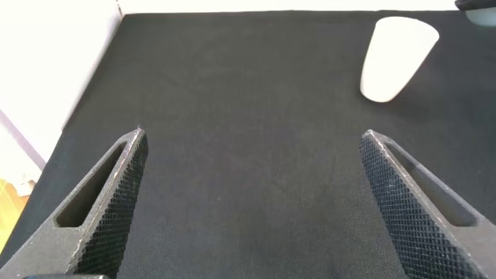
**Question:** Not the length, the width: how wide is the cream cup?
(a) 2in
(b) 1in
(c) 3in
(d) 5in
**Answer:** c

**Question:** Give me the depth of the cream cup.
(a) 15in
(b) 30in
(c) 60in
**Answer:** a

